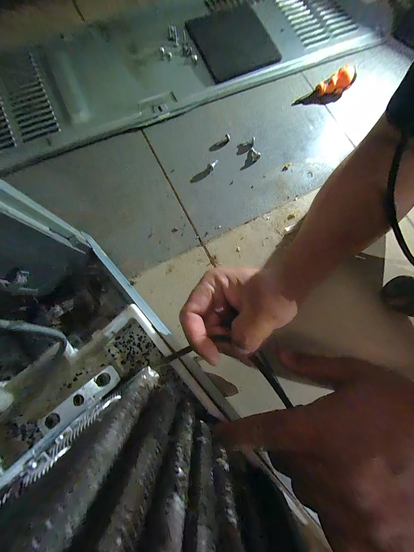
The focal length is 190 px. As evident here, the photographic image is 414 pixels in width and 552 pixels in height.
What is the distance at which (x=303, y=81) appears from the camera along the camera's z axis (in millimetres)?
328

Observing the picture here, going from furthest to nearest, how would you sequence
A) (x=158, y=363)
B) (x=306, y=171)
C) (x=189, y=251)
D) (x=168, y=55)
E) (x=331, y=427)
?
(x=168, y=55)
(x=306, y=171)
(x=189, y=251)
(x=158, y=363)
(x=331, y=427)

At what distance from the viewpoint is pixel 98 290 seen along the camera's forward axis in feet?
0.781

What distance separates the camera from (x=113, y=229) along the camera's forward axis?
274 mm

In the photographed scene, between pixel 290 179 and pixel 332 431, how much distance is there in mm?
308

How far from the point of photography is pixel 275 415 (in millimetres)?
146

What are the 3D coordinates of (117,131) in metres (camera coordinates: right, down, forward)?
(-0.145, -0.234, 0.302)

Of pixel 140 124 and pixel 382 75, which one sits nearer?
pixel 140 124

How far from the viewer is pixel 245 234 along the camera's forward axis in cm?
27.5

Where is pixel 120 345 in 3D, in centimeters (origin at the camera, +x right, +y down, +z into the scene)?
(-10.1, 8.1, 21.7)

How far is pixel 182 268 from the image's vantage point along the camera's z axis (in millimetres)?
264

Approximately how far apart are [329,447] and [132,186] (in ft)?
1.160

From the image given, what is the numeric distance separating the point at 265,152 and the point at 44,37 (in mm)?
473

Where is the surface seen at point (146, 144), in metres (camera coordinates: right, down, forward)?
(-0.098, -0.213, 0.303)

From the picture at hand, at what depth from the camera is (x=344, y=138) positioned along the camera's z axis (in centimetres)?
41.9

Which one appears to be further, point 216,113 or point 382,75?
point 382,75

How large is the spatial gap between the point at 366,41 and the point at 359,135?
0.145m

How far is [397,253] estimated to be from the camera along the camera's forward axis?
26.8 cm

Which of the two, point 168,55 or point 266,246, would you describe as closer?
point 266,246

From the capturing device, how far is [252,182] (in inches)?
11.37

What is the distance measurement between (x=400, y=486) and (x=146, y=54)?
59.2 centimetres

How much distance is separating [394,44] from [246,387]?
63.7cm

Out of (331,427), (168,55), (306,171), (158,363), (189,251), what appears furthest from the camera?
(168,55)
